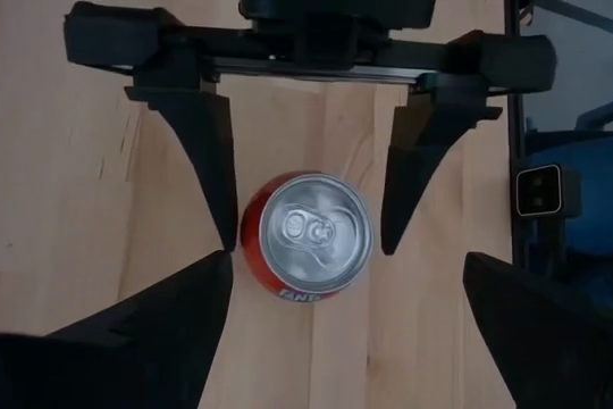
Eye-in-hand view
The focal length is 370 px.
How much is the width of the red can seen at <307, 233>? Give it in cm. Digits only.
6.0
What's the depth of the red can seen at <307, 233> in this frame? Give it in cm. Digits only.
16.8
